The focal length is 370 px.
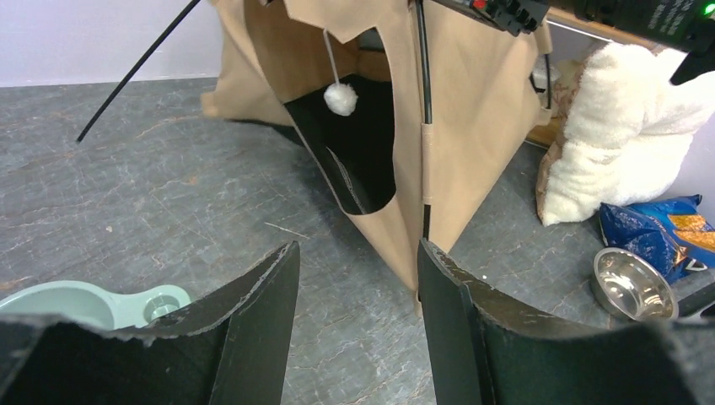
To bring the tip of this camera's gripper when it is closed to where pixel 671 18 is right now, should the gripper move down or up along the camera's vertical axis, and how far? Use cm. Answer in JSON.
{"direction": "up", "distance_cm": 11.4}

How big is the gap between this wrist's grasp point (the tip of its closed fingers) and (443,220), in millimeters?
273

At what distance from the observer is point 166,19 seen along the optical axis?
2.046 feet

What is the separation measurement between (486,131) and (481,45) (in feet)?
0.318

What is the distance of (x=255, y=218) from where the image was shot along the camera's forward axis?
1.768ft

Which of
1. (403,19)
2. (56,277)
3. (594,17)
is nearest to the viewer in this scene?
(594,17)

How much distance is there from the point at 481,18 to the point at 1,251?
579mm

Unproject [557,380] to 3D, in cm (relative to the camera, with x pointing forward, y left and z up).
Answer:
(5.0, -2.7, -2.5)

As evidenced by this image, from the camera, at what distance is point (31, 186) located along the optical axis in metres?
0.494

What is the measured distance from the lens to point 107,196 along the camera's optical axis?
509 millimetres

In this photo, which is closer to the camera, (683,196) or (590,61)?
(590,61)

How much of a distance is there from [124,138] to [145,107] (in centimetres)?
8.2

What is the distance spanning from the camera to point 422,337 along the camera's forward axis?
480mm

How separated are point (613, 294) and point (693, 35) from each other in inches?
20.52

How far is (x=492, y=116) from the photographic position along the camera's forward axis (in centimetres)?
43.8

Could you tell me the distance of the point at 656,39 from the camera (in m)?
0.199

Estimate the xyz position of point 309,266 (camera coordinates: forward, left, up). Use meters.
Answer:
(0.509, 0.076, -0.088)

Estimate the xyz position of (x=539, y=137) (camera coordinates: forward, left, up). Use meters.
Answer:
(0.822, -0.399, 0.148)

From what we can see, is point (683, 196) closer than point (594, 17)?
No

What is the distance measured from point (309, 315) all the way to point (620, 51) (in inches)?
22.62

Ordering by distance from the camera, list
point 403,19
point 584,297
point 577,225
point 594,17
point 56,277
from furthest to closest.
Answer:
1. point 577,225
2. point 584,297
3. point 56,277
4. point 403,19
5. point 594,17

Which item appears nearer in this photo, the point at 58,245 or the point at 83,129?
the point at 58,245

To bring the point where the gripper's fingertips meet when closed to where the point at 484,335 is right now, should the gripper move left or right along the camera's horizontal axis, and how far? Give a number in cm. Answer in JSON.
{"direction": "right", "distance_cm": 2.5}

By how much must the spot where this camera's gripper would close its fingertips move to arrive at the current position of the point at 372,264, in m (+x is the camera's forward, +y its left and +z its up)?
(0.384, -0.015, -0.071)

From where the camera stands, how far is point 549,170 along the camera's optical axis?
2.121ft

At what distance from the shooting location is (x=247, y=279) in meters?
0.101

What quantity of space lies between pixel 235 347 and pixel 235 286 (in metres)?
0.026
